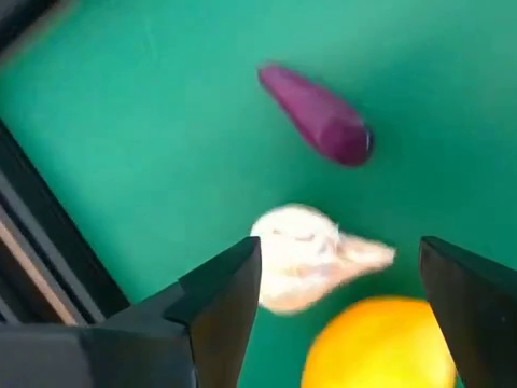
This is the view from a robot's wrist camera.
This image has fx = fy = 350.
> would the gripper's fingertips end up short of the whitish bulb after going 3 inches forward? Answer yes or no.
No
> Does the straight-line distance between the gripper's fingertips and the yellow lemon exceed 1 inch? Answer yes or no.
Yes
> Tell me whether the yellow lemon needs to go down or up in the image to reach the whitish bulb.
up
